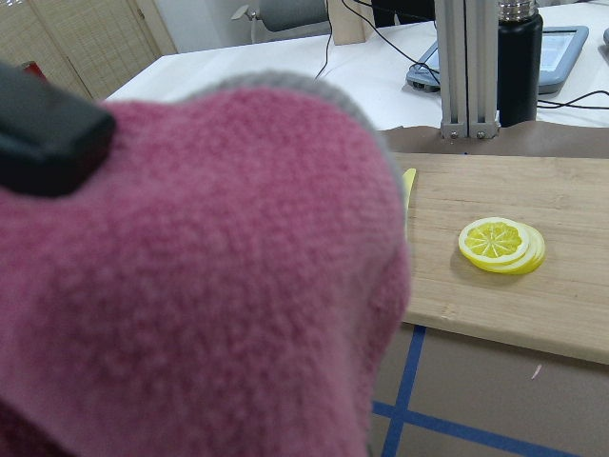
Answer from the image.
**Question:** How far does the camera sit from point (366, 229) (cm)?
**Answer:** 9.8 cm

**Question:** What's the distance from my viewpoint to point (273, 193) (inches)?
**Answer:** 3.5 in

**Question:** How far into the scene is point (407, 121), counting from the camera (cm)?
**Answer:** 84.6 cm

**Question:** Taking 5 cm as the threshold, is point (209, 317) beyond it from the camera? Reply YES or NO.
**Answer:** YES

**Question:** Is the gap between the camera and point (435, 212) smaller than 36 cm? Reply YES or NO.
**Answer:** NO

